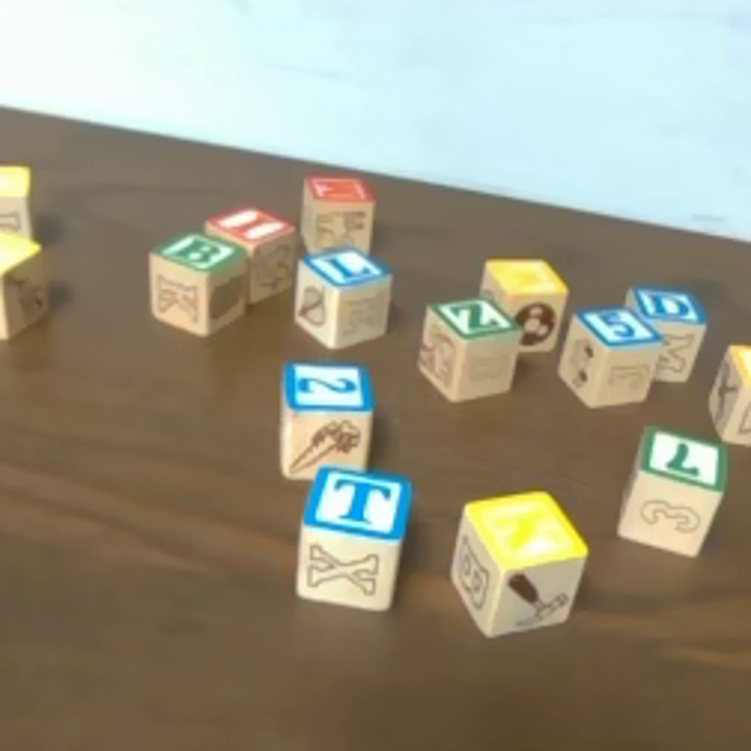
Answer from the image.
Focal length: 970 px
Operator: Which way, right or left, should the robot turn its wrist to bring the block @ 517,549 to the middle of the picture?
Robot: right
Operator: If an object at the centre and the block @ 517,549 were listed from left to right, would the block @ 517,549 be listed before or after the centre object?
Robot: after
